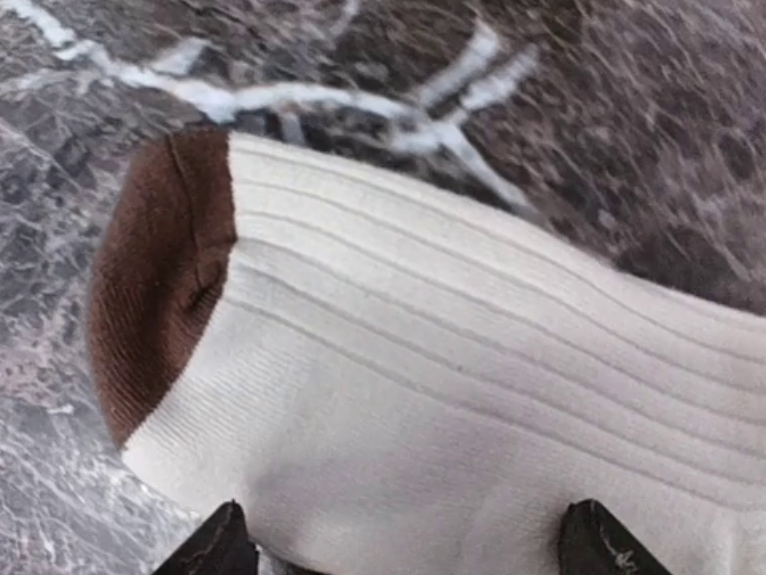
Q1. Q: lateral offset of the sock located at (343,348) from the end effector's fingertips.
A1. 0.012 m to the left

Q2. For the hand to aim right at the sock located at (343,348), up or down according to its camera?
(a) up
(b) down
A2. (a) up

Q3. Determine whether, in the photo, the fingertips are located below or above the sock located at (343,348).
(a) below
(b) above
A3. (a) below

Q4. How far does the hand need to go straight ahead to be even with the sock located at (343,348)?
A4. 0.019 m

